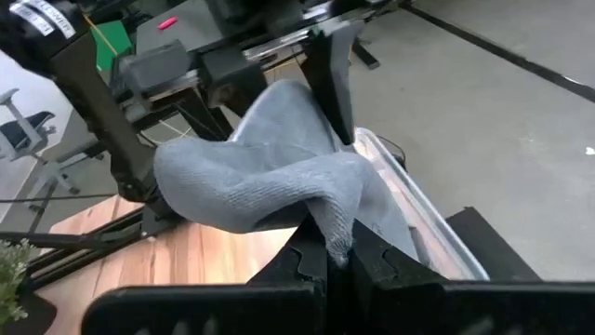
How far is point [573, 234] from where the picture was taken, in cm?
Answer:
roughly 110.7 cm
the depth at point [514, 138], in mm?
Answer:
roughly 1475 mm
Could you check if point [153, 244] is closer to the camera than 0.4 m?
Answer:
nope
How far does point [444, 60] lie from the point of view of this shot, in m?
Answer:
roughly 2.087 m
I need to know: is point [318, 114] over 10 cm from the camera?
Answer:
yep
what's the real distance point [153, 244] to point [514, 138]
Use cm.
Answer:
roughly 163.3 cm
